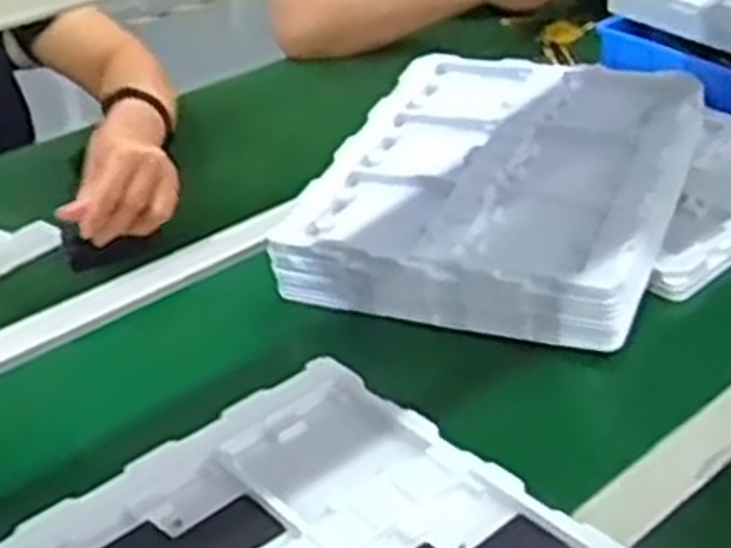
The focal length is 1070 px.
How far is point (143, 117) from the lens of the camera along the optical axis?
3.301ft

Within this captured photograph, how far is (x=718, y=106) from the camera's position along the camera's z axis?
1087 mm

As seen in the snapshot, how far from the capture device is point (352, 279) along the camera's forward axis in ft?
2.738

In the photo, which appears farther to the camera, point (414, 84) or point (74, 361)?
point (74, 361)

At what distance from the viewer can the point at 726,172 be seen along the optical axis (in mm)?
938

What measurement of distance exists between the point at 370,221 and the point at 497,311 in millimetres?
135

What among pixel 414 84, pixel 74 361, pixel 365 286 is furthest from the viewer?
pixel 74 361

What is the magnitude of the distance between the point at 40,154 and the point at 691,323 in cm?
73.8

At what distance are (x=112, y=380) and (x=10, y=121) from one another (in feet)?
0.990

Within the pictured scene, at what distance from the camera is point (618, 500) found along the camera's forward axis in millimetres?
681

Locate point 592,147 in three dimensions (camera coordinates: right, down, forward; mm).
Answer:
(196, -108, 898)

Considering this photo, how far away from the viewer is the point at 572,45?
4.071 feet

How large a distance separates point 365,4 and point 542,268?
22.57 inches

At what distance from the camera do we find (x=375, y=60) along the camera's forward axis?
1277 millimetres

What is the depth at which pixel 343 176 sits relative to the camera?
2.992 feet

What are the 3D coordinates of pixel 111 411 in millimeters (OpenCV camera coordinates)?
(-274, 150, 1198)

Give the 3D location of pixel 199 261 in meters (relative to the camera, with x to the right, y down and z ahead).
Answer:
(-0.129, -0.010, 0.863)

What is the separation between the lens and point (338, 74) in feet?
4.129

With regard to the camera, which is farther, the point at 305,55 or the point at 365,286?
the point at 305,55

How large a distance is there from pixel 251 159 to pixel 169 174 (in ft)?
1.007

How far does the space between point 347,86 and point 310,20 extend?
86mm

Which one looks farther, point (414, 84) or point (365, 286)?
point (414, 84)

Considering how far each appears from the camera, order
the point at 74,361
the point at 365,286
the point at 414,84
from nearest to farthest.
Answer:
the point at 365,286 < the point at 414,84 < the point at 74,361
